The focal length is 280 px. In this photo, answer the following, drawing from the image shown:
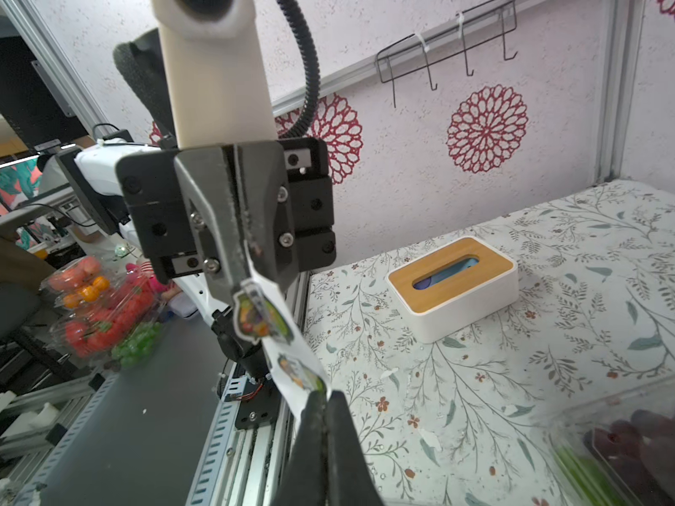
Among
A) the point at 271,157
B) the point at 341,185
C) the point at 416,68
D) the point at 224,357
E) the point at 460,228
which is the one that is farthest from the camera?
the point at 460,228

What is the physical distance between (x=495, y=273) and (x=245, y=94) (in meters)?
0.432

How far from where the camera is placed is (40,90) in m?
0.624

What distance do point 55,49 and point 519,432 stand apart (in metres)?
0.969

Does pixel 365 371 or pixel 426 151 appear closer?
pixel 365 371

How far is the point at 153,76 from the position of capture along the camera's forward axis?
6.34 inches

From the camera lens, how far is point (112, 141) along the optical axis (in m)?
0.355

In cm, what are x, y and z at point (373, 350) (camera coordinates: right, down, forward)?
(5.8, 15.1, 47.7)

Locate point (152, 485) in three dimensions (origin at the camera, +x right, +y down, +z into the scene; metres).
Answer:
(-0.278, 0.323, 0.418)

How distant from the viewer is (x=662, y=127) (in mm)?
540

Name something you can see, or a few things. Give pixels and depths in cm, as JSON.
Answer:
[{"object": "wooden lid", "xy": [451, 285], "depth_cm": 45.0}, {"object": "sheet", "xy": [272, 334], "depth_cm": 8.7}, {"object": "sticker", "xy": [303, 378], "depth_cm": 9.4}]

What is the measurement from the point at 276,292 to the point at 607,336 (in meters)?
0.471

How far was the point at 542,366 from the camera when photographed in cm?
37.1

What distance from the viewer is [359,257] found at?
788mm

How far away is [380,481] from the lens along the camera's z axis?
33.0 cm

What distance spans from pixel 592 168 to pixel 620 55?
8.54 inches

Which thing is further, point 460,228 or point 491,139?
point 460,228

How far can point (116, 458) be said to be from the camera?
478 millimetres
